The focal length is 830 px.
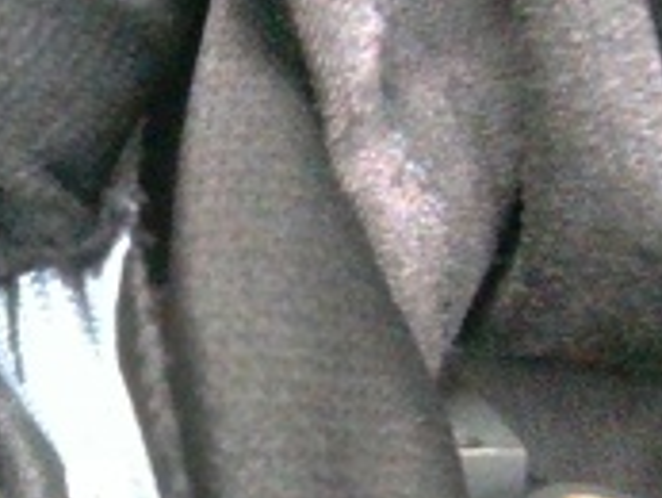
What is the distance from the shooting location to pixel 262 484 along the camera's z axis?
6.8cm

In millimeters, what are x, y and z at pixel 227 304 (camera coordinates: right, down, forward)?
(-9, 5, 73)

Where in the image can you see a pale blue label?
(78, 427)

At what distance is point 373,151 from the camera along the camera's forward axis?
3.32 inches

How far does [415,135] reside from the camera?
87mm

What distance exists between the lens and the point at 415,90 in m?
0.09

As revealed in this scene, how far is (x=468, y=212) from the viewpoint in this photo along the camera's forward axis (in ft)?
0.29

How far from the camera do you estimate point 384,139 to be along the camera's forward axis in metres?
0.09

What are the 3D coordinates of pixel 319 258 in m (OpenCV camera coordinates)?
(-0.001, 0.001, 0.077)

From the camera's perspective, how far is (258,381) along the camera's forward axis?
0.234 feet

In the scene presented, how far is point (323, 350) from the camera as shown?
0.07 metres
